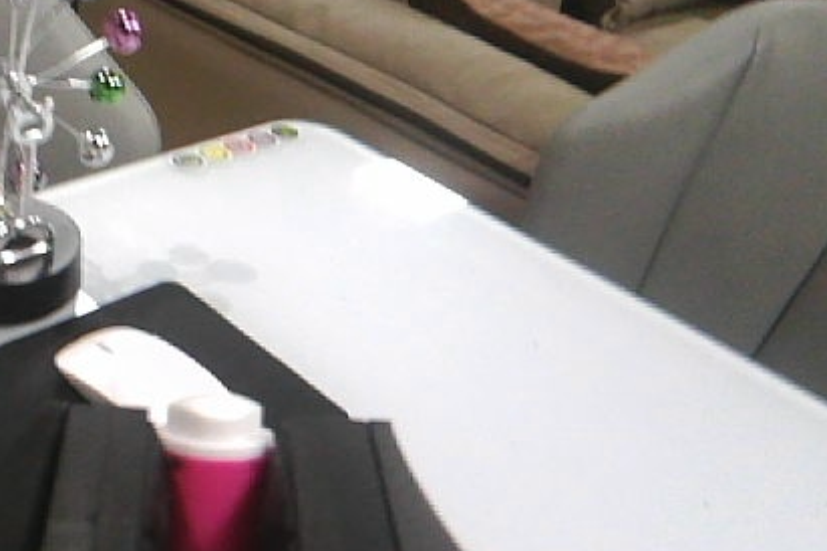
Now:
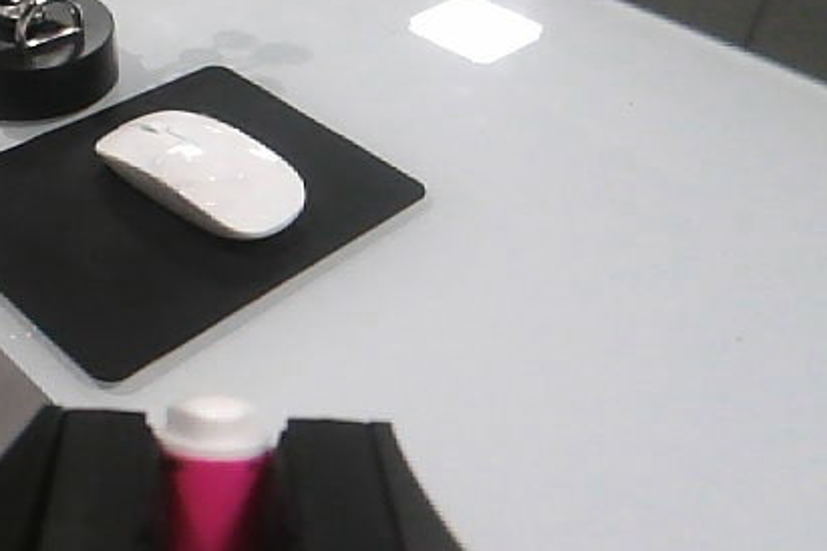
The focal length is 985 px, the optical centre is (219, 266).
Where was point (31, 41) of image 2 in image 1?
[5, 256]
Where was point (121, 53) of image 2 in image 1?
[86, 263]
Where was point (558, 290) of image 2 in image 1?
[460, 527]
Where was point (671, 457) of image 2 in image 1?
out of view
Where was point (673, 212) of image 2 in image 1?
[565, 454]
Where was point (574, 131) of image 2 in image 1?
[484, 368]
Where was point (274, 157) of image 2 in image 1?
[216, 384]
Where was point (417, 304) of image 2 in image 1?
hidden
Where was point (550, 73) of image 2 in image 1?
[466, 308]
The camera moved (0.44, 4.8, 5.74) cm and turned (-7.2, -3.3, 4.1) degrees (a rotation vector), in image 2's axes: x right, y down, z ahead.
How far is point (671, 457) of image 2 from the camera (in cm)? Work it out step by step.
Match in image 1: out of view, so can't triangulate
Depth ≈ 38.4 cm
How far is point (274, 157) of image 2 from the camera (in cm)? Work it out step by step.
Match in image 1: (216, 384)
Lens distortion: small
With the camera's turn undone = (216, 384) rotated by (7.2, 3.3, -4.1) degrees = (277, 258)
Disparity in y = 258 - 157 = 101 px
Pixels from centre = 258 - 266 = -8 px
Depth = (focal length × move down - pixels from centre × move ahead) / disparity = (985 × 4.8 - (-8) × 5.74) / 101 = (4728 - (-45.92)) / 101 = 4773.92 / 101 = 47.3 cm
